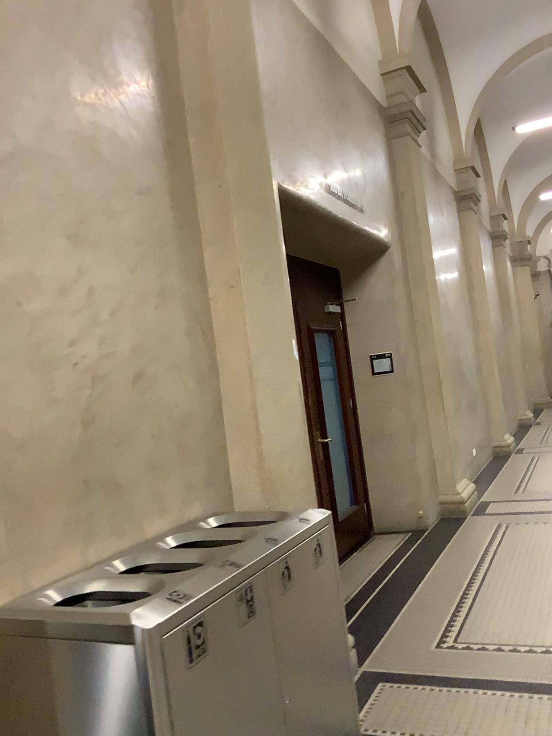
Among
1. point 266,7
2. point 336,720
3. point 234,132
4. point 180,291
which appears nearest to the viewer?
point 336,720

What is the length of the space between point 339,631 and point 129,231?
1727 mm

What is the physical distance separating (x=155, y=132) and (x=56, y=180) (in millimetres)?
766

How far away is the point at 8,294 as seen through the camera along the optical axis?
6.74 ft

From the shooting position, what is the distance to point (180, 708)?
1618 mm

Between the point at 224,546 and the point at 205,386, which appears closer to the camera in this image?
the point at 224,546

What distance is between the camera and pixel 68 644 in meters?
1.65

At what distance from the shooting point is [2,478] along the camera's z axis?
1945 mm

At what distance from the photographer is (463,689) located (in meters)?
3.17

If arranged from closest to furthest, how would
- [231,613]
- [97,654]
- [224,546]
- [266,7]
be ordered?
[97,654], [231,613], [224,546], [266,7]

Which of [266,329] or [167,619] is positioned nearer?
[167,619]

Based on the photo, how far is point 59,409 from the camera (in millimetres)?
2192

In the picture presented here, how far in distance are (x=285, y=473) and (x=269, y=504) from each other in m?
0.18

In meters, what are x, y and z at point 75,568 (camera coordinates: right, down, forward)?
(-0.64, 0.64, 2.16)

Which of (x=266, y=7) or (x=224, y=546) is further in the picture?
(x=266, y=7)

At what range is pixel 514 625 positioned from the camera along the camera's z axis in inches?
150

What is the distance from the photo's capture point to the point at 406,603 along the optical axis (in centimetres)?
438

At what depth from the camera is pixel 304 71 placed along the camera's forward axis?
15.8ft

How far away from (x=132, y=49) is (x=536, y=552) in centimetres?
431

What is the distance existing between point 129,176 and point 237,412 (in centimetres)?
114

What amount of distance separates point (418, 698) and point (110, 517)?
5.71 feet

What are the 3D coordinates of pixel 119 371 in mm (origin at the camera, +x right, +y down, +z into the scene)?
(-579, 11, 2506)

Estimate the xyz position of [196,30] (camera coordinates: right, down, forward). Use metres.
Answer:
(-0.38, -1.61, 3.20)
